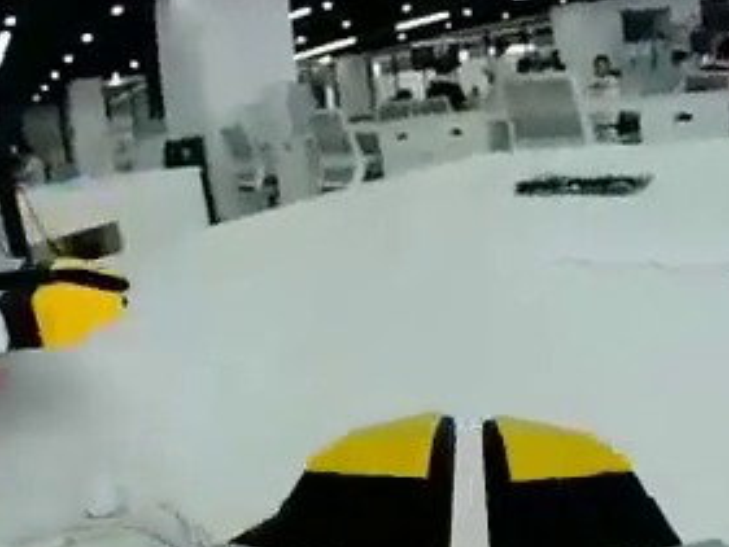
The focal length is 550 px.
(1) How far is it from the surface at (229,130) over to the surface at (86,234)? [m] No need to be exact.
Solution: about 2.65 m
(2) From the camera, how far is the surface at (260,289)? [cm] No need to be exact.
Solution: about 42 cm
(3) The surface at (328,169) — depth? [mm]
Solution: about 3557 mm
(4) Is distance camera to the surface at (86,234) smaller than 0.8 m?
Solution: no
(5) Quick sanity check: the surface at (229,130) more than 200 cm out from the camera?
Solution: yes
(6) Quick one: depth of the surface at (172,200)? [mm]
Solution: about 2061 mm
